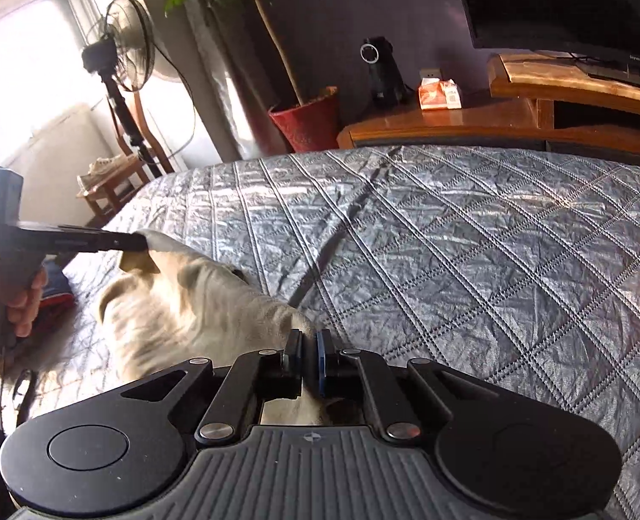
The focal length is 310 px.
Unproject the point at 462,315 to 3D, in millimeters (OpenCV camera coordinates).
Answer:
(97, 37, 197)

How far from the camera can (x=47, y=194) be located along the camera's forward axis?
1.612m

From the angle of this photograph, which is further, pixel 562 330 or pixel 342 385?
pixel 562 330

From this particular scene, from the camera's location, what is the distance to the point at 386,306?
0.221 m

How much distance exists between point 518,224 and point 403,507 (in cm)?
26.8

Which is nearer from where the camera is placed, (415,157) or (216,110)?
(415,157)

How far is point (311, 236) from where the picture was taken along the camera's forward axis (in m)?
0.302

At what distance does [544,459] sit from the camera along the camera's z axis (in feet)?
0.129

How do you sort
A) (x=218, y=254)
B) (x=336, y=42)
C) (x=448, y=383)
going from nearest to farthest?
(x=448, y=383)
(x=218, y=254)
(x=336, y=42)

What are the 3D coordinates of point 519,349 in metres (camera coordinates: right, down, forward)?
(0.125, 0.055, 0.164)

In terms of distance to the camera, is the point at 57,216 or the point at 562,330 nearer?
the point at 562,330

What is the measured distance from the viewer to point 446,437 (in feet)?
0.170

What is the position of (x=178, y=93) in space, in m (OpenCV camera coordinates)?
(-0.525, -0.629, 0.989)

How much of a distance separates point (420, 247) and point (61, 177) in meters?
2.502

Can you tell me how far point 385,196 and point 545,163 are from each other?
201 millimetres

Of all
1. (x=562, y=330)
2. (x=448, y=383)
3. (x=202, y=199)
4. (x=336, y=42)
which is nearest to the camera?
(x=448, y=383)

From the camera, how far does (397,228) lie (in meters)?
0.280

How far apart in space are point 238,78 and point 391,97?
54.4 cm

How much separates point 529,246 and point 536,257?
0.044 feet

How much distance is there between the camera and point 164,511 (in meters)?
0.033

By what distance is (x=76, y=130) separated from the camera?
5.576 ft

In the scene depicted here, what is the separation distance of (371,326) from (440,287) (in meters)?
0.059

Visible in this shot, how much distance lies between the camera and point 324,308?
236 millimetres
